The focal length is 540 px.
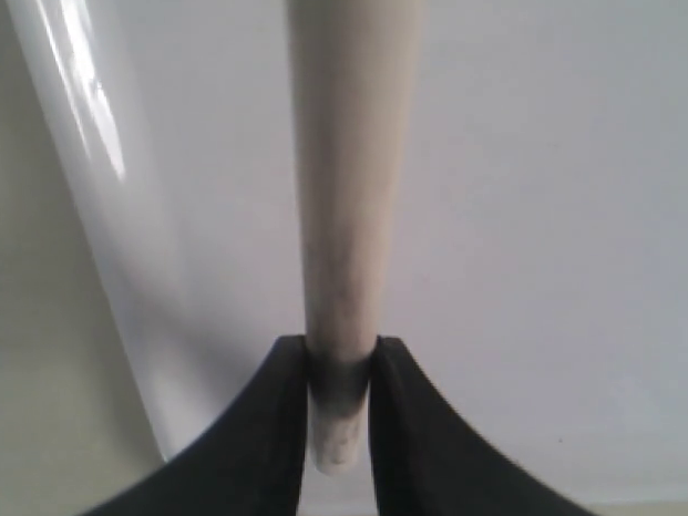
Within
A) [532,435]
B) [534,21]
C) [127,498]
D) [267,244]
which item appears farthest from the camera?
[532,435]

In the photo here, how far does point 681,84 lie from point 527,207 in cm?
4.4

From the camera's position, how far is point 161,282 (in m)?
0.155

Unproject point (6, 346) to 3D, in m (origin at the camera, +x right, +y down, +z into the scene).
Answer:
(-0.103, 0.027, 0.168)

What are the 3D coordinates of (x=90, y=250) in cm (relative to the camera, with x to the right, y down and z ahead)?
(-7.1, -0.2, 15.3)

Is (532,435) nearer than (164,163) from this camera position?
No

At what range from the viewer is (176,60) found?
0.423ft

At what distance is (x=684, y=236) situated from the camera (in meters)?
0.145

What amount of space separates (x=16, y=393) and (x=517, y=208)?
0.163 m

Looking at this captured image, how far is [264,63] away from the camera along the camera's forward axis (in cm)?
12.9

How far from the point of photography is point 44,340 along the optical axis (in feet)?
0.547

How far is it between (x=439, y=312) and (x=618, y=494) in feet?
0.302

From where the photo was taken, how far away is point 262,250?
151mm

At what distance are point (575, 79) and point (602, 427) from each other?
108 mm

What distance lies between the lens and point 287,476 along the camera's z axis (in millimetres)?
85

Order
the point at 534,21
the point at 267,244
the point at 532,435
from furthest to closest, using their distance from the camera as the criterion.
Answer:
the point at 532,435
the point at 267,244
the point at 534,21

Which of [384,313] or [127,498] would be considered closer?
[127,498]

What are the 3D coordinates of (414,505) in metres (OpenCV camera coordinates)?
(0.008, 0.029, 0.067)

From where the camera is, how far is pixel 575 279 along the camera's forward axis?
15.2cm

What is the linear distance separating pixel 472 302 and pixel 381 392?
0.214 feet

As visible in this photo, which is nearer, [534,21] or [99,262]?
[534,21]

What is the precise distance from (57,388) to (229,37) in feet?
0.401

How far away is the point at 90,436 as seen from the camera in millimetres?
183
